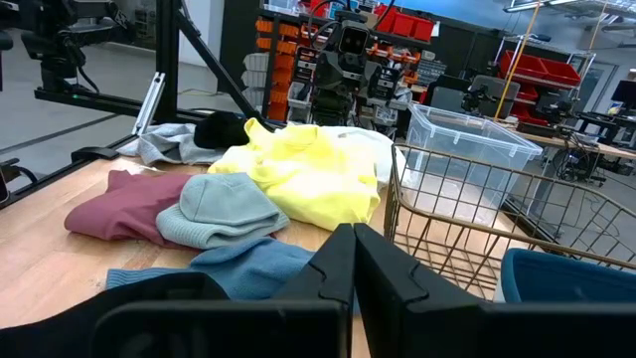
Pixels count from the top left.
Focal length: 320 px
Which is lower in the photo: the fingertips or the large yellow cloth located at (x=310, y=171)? the fingertips
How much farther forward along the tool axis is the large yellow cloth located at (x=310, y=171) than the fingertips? 0.339 meters
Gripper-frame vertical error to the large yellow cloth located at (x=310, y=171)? down by 0.094 meters
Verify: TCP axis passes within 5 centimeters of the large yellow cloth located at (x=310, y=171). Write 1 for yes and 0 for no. 0
